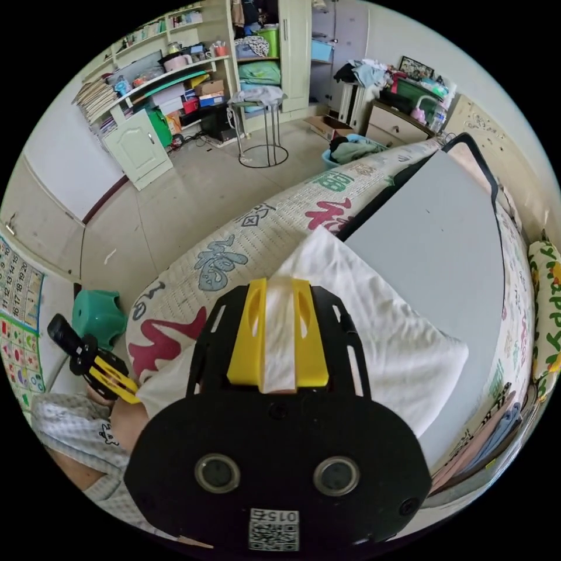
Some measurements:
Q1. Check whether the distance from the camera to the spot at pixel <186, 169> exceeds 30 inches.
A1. yep

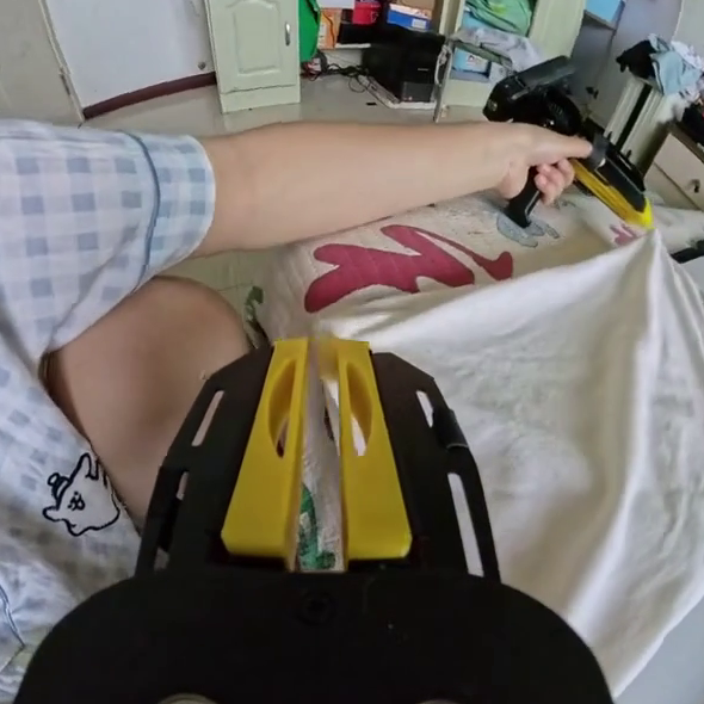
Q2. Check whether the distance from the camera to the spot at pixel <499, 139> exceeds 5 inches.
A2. yep

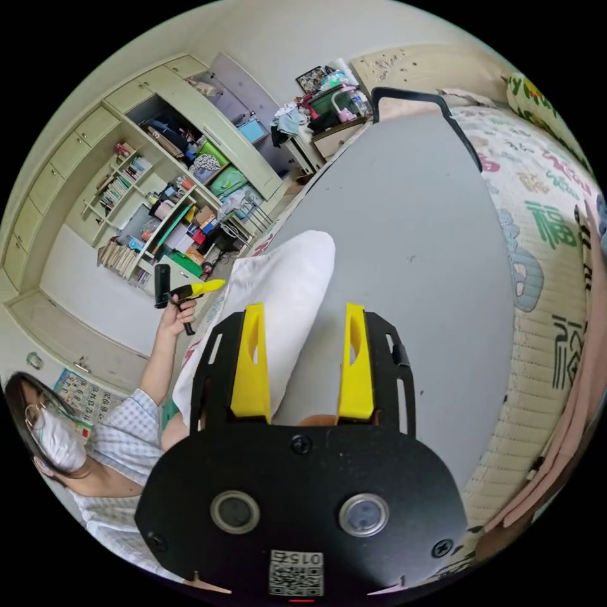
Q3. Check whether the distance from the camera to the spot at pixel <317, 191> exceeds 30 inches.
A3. nope

